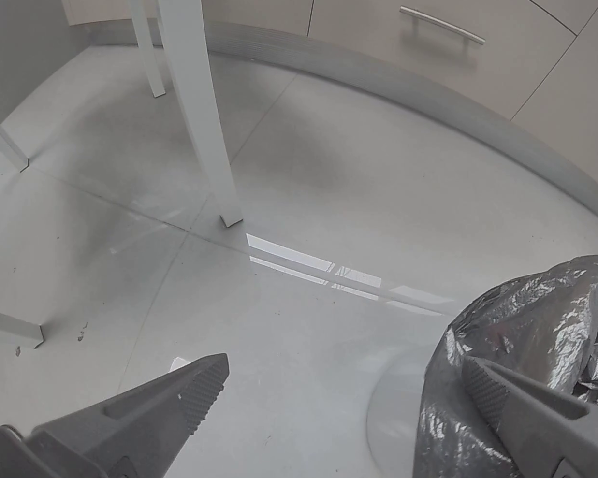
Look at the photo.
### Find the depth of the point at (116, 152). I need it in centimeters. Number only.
39.3

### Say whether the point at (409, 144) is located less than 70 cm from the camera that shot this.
yes

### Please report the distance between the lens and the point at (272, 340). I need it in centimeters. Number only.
28.5

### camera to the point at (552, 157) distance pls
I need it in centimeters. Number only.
42.2

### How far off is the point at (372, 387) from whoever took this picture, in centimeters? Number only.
26.5

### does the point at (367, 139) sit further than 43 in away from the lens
no

